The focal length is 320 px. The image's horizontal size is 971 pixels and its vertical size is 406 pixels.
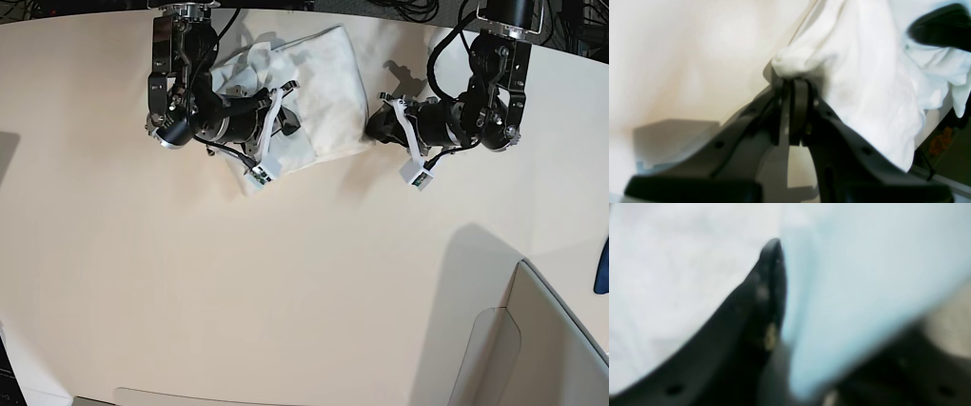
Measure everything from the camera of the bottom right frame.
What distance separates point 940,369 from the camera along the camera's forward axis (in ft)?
0.212

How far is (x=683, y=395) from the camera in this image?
6.0 centimetres

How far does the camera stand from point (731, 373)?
0.070 meters

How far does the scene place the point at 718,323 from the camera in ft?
0.266

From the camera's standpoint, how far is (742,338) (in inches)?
3.00
